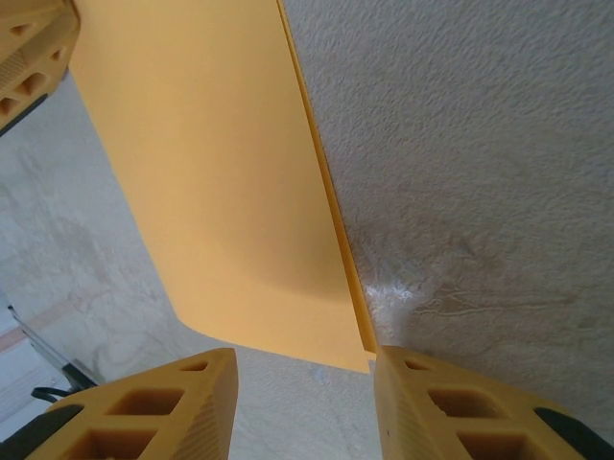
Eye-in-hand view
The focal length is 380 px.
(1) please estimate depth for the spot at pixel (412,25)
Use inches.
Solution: 2.4 in or so.
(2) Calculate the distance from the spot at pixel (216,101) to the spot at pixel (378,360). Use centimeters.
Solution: That's roughly 7.6 cm.
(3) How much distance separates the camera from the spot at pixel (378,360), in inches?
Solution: Looks like 3.5 in.
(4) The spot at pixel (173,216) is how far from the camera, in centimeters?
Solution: Depth: 13.8 cm.
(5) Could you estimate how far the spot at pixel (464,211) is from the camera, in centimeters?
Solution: 7.1 cm, roughly.
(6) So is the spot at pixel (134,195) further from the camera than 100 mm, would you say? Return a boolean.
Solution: True
